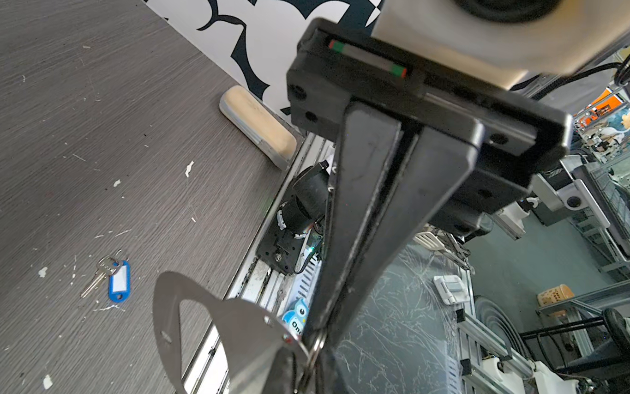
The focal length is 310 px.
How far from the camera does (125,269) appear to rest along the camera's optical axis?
379 millimetres

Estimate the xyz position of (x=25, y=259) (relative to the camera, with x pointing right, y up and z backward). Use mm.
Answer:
(-316, -64, -326)

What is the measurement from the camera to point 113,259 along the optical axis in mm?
378

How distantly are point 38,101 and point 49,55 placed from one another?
0.094 m

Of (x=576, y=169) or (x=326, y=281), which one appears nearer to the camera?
(x=326, y=281)

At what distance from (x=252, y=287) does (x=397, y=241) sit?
410 mm

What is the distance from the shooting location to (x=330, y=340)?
102 millimetres

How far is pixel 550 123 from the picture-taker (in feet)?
0.349

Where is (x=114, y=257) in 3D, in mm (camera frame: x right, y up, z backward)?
(-251, -71, -379)

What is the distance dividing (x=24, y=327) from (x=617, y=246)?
79.0cm

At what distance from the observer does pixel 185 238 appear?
44.8cm

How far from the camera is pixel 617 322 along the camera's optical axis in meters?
1.997

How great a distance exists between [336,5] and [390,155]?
2.082 feet

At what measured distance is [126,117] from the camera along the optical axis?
48.6cm

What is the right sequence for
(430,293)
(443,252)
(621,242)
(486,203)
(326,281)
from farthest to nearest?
(443,252) > (430,293) > (621,242) > (486,203) > (326,281)

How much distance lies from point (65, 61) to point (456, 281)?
2.949 ft

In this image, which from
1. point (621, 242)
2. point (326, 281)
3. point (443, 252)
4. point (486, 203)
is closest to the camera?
point (326, 281)

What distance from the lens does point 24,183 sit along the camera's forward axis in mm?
358

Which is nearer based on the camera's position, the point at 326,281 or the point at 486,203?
the point at 326,281

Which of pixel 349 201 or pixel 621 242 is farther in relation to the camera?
pixel 621 242

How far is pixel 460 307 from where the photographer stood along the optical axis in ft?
2.530

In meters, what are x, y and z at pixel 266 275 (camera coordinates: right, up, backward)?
(-0.079, -0.118, -0.501)

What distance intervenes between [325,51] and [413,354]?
618mm
